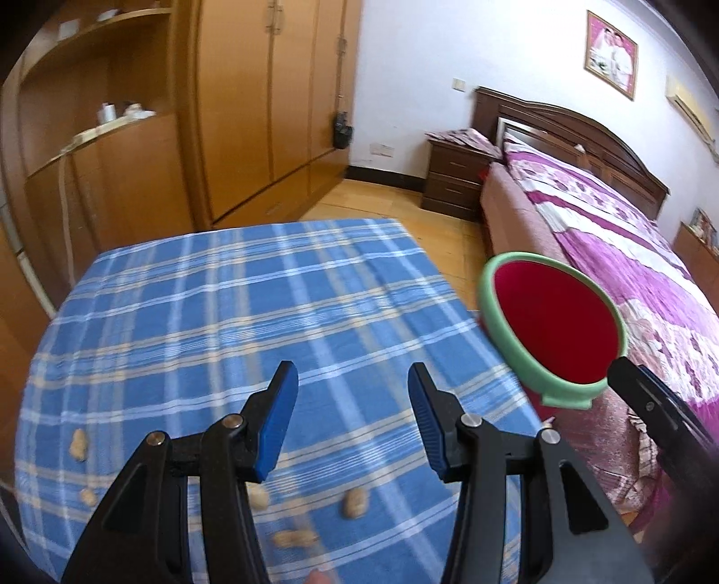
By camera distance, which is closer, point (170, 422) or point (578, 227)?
point (170, 422)

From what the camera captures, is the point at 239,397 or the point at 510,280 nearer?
the point at 239,397

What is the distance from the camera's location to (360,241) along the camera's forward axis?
0.407 metres

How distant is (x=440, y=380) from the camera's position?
0.786 feet

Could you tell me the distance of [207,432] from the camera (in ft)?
0.216

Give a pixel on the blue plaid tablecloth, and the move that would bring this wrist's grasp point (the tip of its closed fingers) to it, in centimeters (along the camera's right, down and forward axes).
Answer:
(225, 315), offset (-14.1, -1.6, 14.6)

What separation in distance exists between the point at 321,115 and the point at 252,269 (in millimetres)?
1427

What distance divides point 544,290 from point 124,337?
1.996 feet

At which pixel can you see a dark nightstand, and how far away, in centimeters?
(454, 184), 167.6 centimeters

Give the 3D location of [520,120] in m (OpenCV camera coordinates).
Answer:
(1.199, -1.294, 1.440)

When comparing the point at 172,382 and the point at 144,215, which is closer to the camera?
the point at 172,382

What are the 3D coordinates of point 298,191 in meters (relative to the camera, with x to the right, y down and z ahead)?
(-0.312, -0.576, 1.399)

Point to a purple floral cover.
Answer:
[629,252]

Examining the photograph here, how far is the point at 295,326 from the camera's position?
0.905 feet

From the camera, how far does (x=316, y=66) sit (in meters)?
1.054

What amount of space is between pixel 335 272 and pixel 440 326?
0.478 feet

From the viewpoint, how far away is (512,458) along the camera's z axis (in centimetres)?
6.0

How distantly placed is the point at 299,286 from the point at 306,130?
4.201ft

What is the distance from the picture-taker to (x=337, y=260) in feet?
1.205

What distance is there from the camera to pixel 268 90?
2.685 feet
